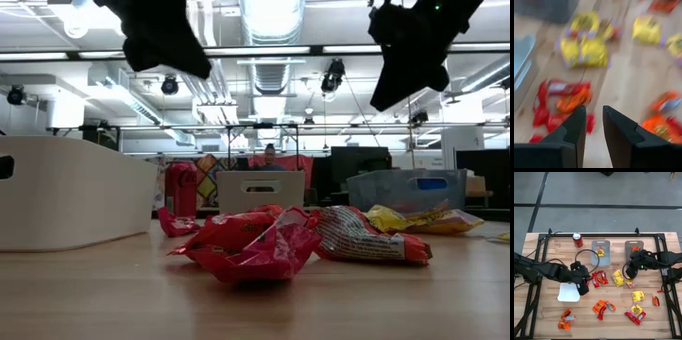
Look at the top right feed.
Input: Along the approach direction, how far is the pale tray at pixel <519, 55> past the fingertips?
A) 45 centimetres B) 23 centimetres
Output: B
Input: Which way, and how far, should the hand shift sideways to be centered on the pale tray at pixel <519, 55>?
A) left: 14 centimetres B) right: 14 centimetres
Output: A
